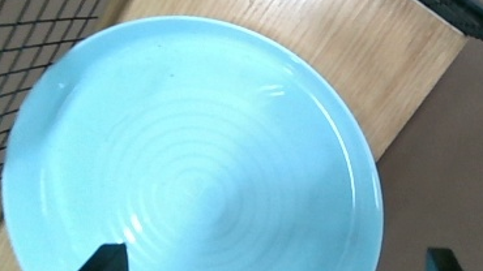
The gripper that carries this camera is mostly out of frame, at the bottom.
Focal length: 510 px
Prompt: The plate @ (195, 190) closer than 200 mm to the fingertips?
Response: yes

